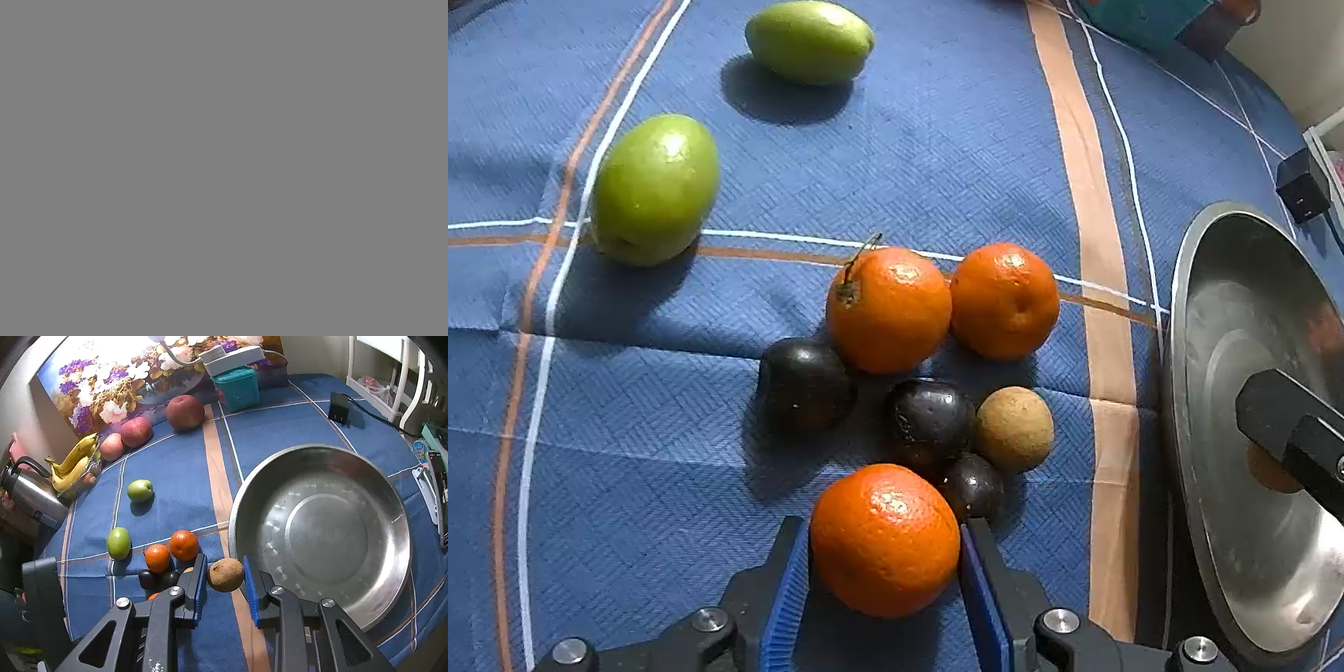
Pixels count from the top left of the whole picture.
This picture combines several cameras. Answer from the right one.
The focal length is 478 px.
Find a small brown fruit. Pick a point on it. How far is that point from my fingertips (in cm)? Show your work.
Where the fingertips would meet: at (876, 527), depth ~ 13.1 cm
Small brown fruit: at (1012, 428), depth ~ 13.2 cm
Forward = object depth - fingertip depth = 13.2 - 13.1 = 0.1 cm
Right of the fingertips ~ 3.9 cm
Down from the fingertips ~ -2.8 cm
Total distance = sqrt(forward**2 + right**2 + down**2) = sqrt(0.1**2 + 3.9**2 + (-2.8)**2) = 4.8 cm
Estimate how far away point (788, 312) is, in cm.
14.2
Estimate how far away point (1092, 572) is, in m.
0.152
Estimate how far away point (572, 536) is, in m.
0.115
